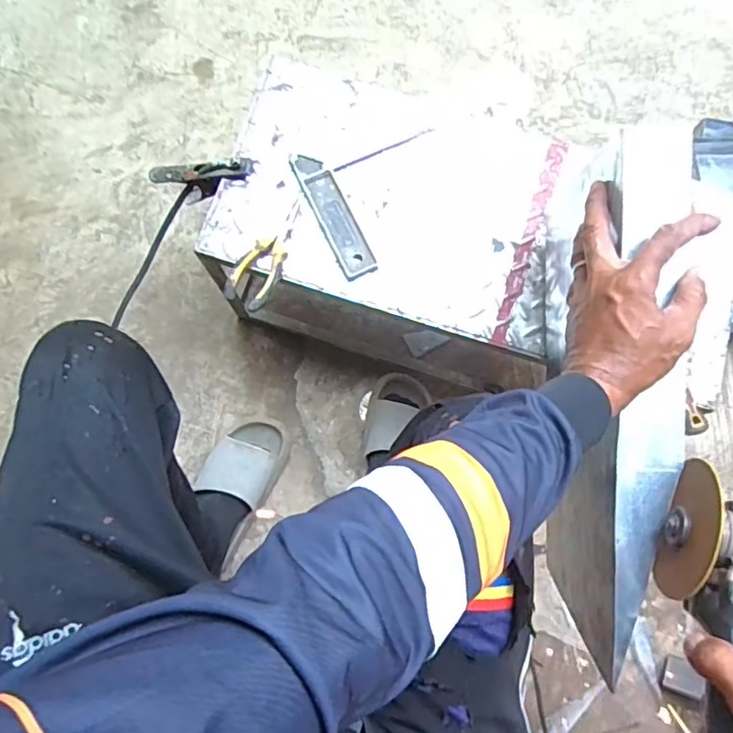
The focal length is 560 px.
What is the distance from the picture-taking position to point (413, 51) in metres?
1.11

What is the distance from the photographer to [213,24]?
43.84 inches

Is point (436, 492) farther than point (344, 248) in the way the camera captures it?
No

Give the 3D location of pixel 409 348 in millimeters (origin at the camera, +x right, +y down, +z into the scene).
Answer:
(76, -32, 993)

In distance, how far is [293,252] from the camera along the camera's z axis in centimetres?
69.8

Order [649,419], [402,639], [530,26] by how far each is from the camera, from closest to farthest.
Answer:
[402,639], [649,419], [530,26]

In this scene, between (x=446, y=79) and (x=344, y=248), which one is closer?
(x=344, y=248)

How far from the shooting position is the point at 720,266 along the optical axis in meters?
0.71

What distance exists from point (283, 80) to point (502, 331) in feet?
1.46

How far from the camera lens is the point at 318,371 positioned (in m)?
0.98

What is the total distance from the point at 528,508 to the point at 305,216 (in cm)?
49.6

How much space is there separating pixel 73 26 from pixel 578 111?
99.4cm

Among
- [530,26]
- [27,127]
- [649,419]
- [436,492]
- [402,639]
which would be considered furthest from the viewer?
[530,26]

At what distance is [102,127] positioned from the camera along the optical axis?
3.436ft

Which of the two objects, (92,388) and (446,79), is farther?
(446,79)

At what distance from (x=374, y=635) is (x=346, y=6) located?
122.3cm

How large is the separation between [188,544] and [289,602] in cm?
29.5

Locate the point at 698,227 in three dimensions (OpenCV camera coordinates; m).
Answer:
(0.239, -0.100, 0.405)

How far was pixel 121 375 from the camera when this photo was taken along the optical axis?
490 millimetres

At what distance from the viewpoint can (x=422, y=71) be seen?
1.11 meters

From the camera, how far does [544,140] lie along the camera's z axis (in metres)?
0.75

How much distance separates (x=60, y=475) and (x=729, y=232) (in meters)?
0.80

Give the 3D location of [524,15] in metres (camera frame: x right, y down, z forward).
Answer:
(0.322, -0.715, 1.145)
